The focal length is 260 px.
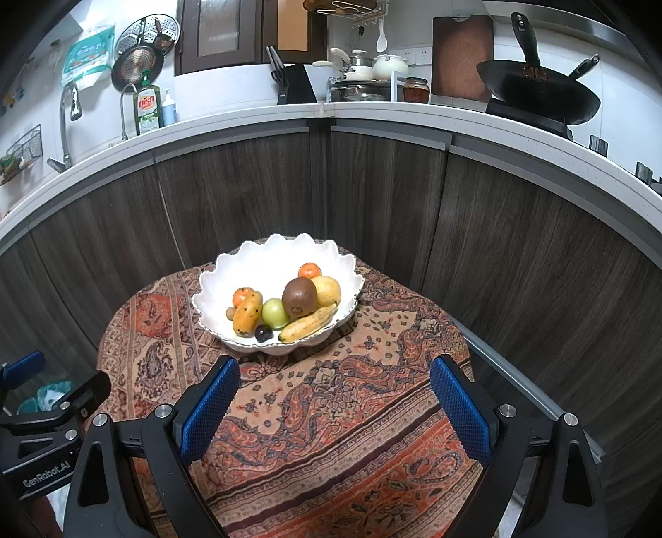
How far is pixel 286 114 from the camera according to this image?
0.510m

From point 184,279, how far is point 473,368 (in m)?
0.668

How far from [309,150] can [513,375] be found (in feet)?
2.359

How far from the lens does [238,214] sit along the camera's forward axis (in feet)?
2.004

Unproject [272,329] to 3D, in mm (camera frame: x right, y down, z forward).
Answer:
(-101, 73, 401)

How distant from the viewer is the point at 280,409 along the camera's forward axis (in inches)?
11.82

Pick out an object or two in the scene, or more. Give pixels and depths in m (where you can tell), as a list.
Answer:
- black wok [538,93]
- yellow lemon [328,289]: 0.409 m
- mango [247,314]: 0.365 m
- patterned cloth [351,414]: 0.296 m
- green fruit [274,312]: 0.385 m
- dark plum [262,332]: 0.373 m

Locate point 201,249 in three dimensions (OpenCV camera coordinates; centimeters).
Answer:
(-34.8, -9.1, 59.9)

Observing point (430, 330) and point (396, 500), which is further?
point (430, 330)

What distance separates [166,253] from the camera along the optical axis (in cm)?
54.1

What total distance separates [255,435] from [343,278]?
298 mm

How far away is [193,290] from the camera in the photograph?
1.593ft

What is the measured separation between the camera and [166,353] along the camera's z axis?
0.356m

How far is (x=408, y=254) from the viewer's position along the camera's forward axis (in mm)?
530

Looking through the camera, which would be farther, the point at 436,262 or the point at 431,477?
the point at 436,262

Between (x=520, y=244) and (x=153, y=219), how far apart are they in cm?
73.6

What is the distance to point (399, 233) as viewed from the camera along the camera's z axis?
531 mm

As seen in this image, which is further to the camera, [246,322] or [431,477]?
[246,322]
